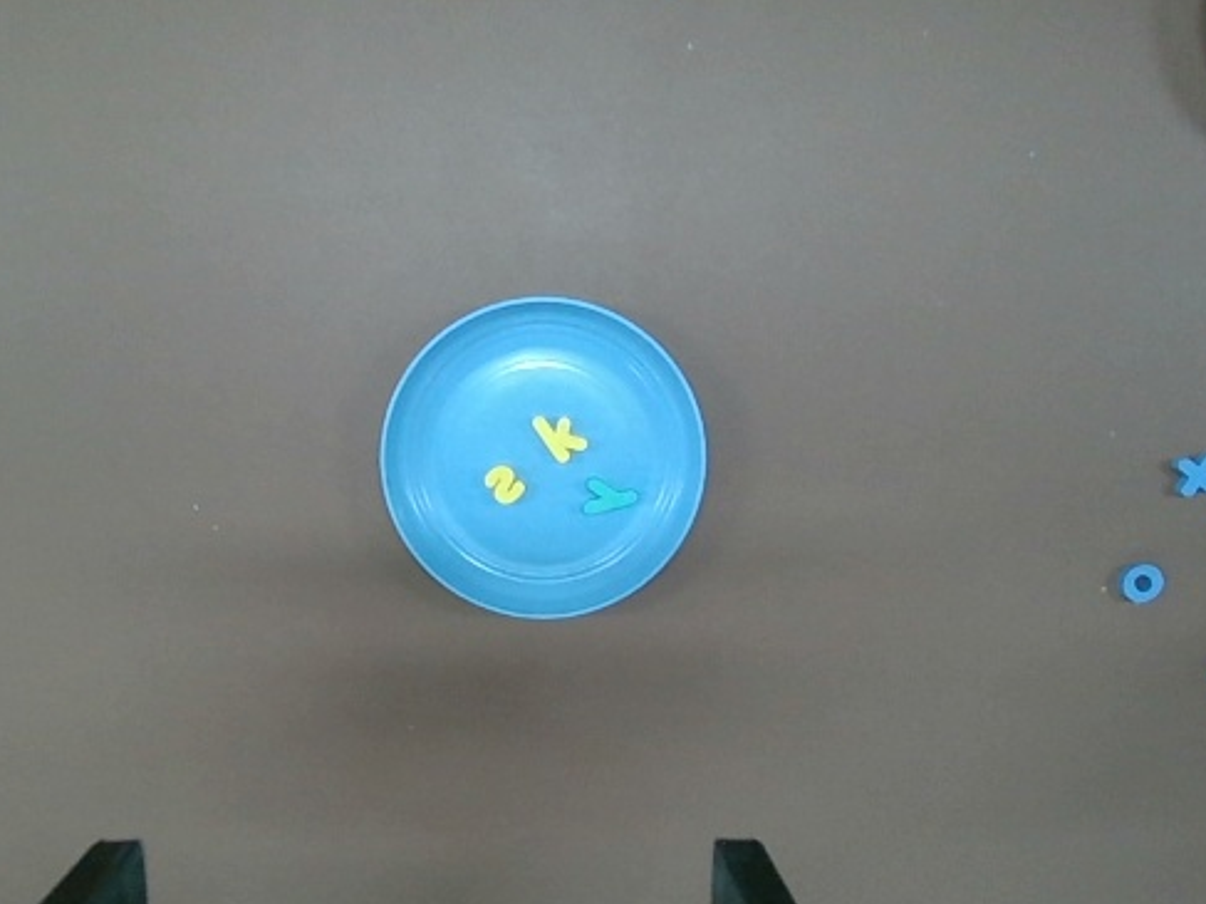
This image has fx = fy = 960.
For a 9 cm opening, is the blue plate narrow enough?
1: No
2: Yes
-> 1
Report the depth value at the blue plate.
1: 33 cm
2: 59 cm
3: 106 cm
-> 2
